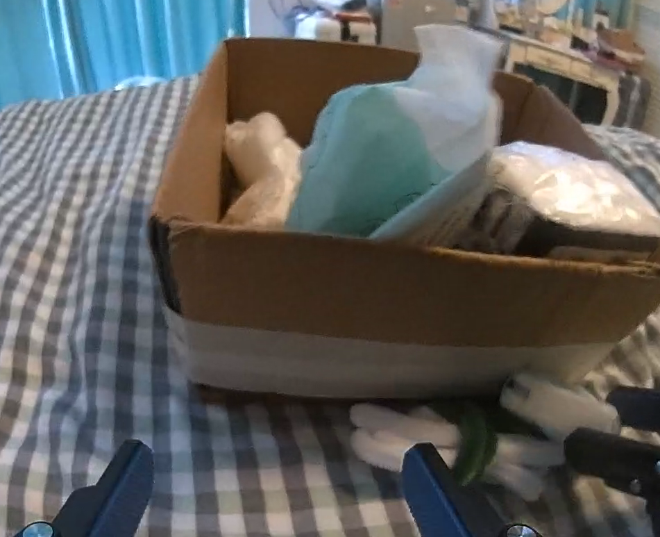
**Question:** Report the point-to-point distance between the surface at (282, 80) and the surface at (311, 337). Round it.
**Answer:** 18 cm.

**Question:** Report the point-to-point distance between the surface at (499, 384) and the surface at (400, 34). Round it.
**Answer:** 179 cm.

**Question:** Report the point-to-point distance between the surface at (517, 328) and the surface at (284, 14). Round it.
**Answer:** 209 cm.

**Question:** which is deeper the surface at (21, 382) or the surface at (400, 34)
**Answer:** The surface at (400, 34).

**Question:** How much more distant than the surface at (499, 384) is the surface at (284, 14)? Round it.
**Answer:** 162 cm.

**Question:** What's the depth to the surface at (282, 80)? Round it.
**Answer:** 25 cm.

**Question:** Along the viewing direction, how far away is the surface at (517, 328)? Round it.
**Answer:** 15 cm.

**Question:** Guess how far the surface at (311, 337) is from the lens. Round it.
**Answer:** 14 cm.

